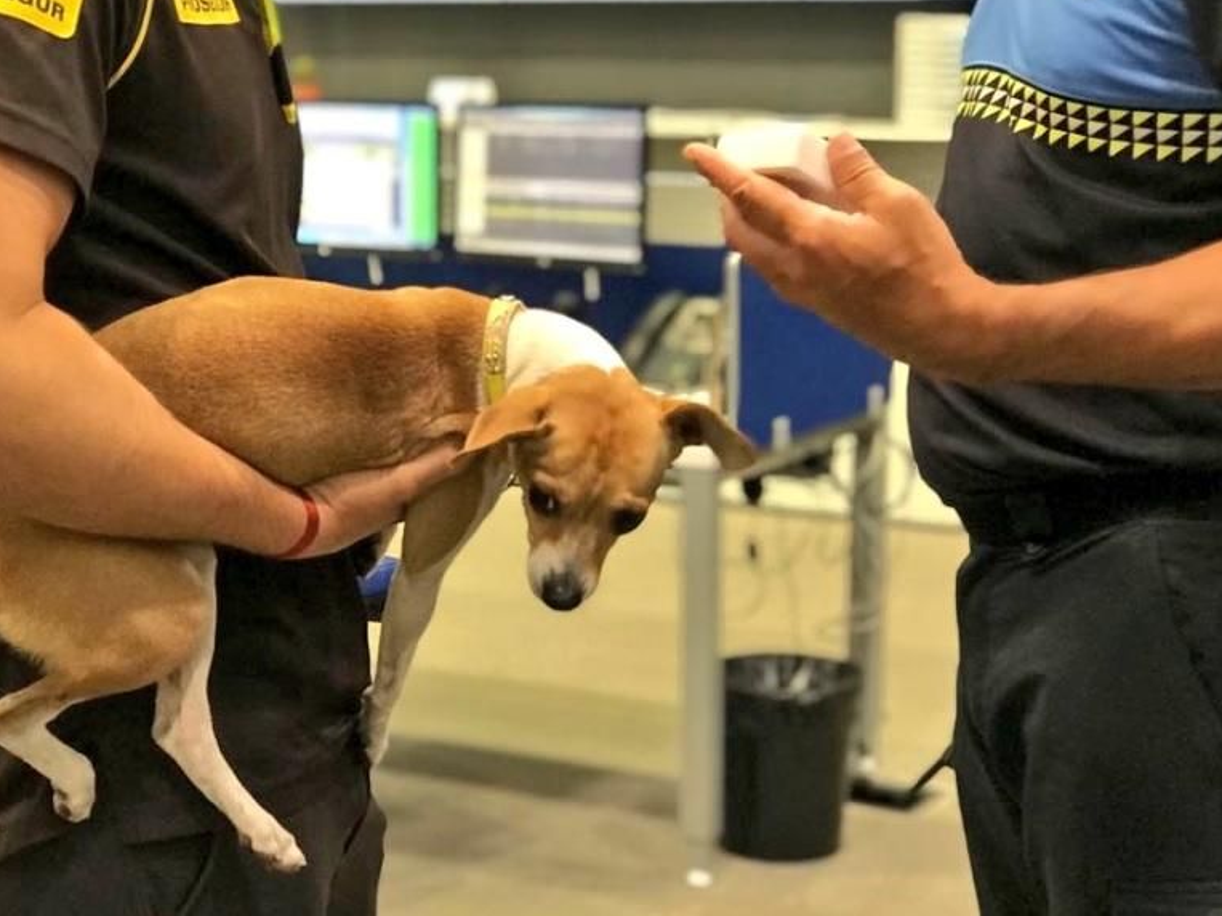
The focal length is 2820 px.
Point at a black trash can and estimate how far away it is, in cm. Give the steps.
Pixel: (787, 755)
Edges: (779, 860), (795, 655)
Apparent size = sqrt((795 - 779)**2 + (860 - 655)**2) = 206 px
True size ~ 33.3 cm
Depth = focal length * true size / apparent size = 2820 * 33.3 / 206 = 455.9 cm
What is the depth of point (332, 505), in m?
2.309
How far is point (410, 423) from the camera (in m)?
2.457
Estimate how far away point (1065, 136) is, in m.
2.261
